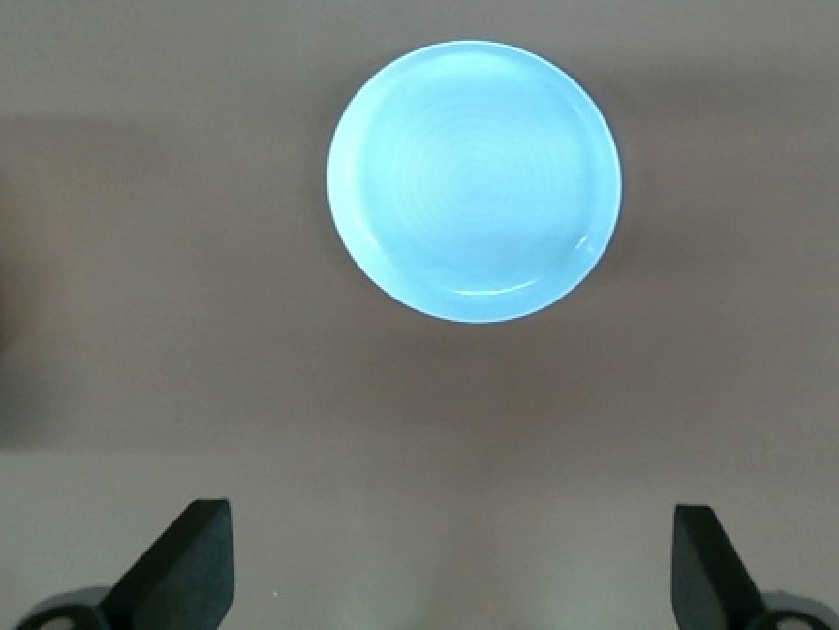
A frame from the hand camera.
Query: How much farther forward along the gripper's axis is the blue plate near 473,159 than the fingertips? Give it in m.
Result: 0.325
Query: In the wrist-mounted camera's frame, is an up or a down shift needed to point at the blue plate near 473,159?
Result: up
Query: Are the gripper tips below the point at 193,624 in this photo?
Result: no
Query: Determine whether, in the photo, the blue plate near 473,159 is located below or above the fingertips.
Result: above
